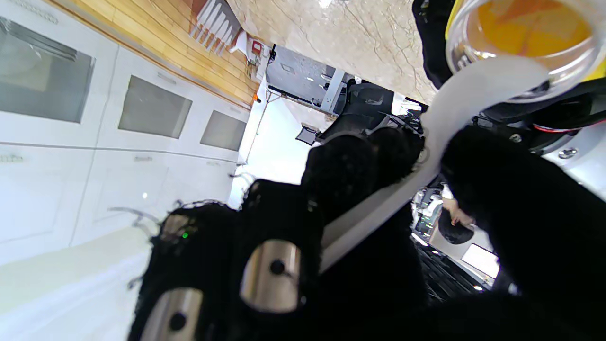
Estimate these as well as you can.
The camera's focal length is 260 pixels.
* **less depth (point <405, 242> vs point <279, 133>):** Point <405, 242>.
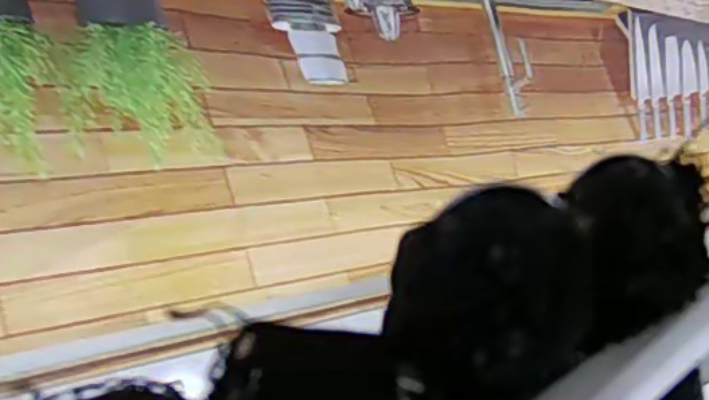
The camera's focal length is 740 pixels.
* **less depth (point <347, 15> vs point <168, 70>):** Point <168, 70>.
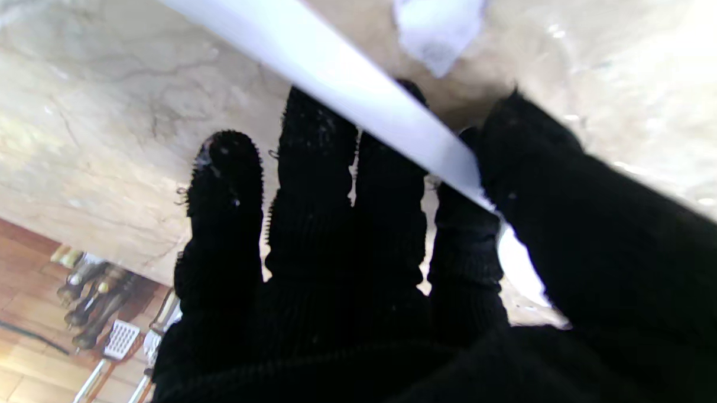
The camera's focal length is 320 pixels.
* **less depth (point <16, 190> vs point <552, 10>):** Point <552, 10>.
